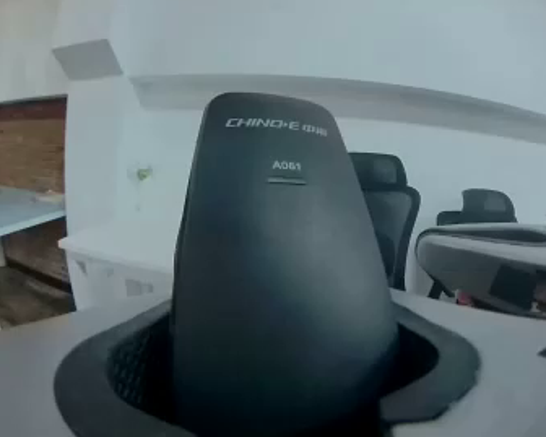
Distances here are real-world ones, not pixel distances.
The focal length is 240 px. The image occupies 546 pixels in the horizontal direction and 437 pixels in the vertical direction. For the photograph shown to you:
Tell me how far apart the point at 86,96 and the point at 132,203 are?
62.6cm

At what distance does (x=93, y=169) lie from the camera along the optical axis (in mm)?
1082

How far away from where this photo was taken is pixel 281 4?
0.84 metres

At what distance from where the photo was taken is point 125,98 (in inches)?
39.61

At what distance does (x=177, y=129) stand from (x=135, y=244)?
65.1 cm

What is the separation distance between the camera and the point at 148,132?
1195 millimetres

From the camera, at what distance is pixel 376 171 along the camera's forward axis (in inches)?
41.95

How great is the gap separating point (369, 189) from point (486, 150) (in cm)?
78.7

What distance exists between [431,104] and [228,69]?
1058 millimetres

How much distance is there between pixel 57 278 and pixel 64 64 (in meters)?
1.52

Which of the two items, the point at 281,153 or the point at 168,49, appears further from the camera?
the point at 168,49

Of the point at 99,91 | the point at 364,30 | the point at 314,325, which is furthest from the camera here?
the point at 99,91

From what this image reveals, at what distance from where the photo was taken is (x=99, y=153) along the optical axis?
3.472ft

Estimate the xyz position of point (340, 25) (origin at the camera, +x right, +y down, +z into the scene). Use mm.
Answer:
(309, -848, 854)

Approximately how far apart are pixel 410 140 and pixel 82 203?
177.4 centimetres

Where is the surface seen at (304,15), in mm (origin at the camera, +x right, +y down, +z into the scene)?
(147, -896, 851)

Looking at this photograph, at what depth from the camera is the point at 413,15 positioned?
0.81m

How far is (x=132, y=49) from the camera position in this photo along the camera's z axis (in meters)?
0.93

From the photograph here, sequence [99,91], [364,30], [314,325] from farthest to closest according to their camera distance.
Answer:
[99,91] → [364,30] → [314,325]

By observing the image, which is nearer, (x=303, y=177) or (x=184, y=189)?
(x=303, y=177)

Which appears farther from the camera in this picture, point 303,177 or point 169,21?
point 169,21

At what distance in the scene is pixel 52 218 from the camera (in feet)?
3.67

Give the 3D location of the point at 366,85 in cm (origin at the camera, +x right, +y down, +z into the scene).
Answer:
(44.6, -61.1, 99.2)
